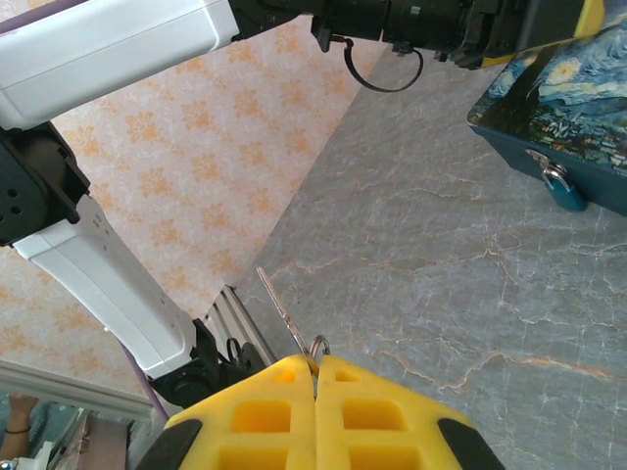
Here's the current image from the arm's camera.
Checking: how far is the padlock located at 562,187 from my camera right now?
Approximately 28.1 cm.

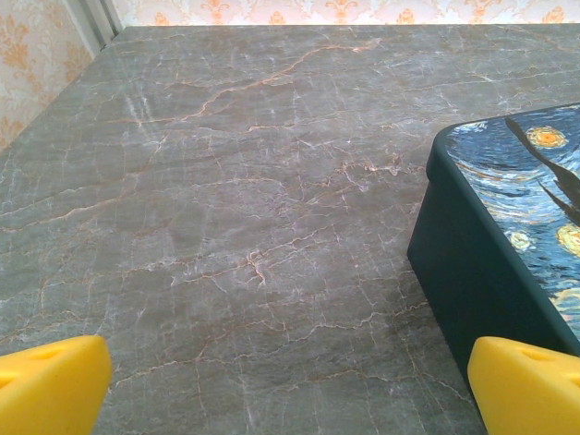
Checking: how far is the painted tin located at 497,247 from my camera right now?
Approximately 11.0 cm.

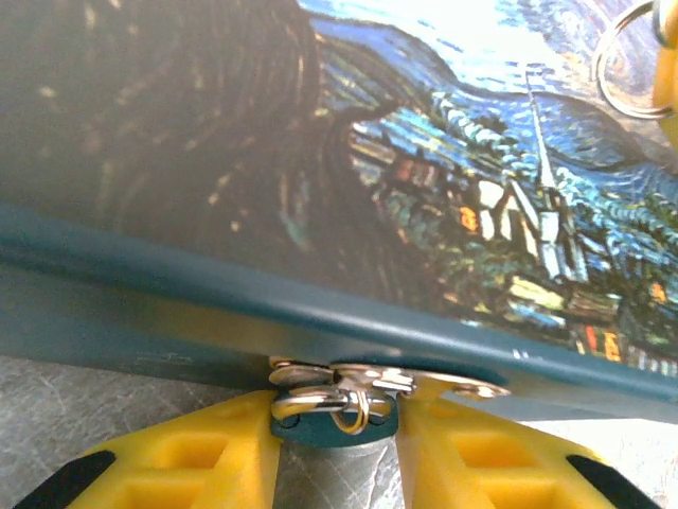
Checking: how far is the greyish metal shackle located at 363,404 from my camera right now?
Approximately 7.7 cm.

